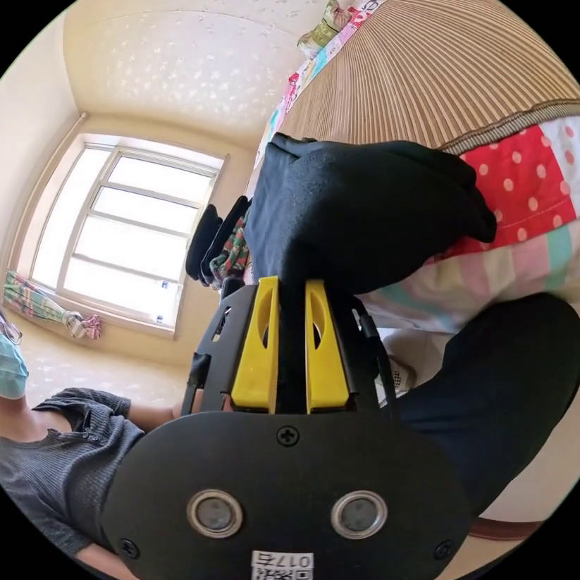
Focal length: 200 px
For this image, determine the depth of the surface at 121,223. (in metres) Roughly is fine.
1.4m
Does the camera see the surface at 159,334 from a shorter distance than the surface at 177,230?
Yes
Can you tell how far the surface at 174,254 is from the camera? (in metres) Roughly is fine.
1.6m
